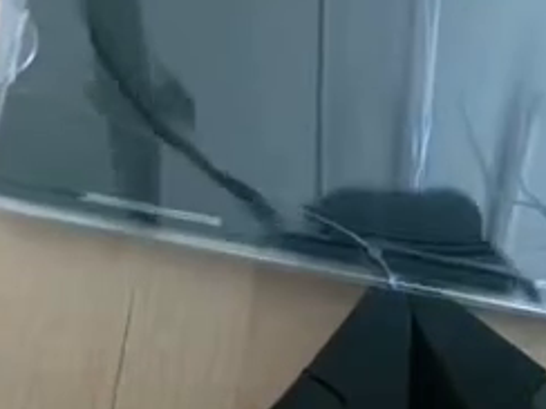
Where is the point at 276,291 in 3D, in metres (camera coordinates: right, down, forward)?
(0.001, 0.012, 0.101)

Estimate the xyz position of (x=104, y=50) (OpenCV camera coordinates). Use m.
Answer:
(-0.025, -0.023, 0.109)

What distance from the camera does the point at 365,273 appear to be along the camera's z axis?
0.329 feet

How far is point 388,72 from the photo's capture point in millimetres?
105

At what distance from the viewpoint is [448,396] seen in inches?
2.93

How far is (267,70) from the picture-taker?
0.11 m

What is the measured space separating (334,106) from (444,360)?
0.139 feet

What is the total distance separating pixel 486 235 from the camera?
99 mm

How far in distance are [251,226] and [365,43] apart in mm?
32

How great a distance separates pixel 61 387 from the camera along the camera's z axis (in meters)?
0.10

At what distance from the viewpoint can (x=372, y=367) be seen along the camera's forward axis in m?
0.08

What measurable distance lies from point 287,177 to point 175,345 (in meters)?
0.03

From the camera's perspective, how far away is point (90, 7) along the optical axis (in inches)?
4.36

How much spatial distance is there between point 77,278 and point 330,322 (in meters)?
0.04

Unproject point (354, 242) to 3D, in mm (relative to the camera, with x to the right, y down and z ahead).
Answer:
(12, 5, 101)

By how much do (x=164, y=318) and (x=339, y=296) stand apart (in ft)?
0.08

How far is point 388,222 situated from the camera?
0.10 m

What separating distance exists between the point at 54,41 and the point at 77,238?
0.098 feet
